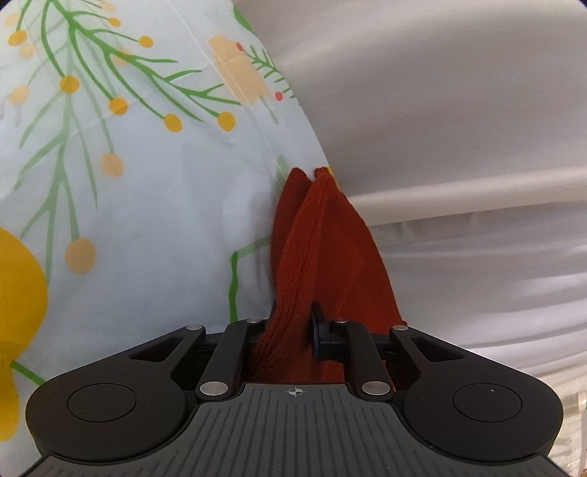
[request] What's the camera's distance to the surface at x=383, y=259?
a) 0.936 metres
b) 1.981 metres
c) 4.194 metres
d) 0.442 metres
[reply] d
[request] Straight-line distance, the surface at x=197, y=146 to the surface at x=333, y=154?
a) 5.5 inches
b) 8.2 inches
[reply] b
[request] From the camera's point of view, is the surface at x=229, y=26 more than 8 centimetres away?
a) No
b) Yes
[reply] b
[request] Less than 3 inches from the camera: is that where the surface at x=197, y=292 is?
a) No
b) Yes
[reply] a
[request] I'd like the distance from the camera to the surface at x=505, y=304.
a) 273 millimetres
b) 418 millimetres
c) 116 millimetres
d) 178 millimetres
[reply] b
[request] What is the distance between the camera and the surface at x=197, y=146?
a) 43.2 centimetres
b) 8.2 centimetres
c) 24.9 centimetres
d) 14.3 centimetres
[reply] d
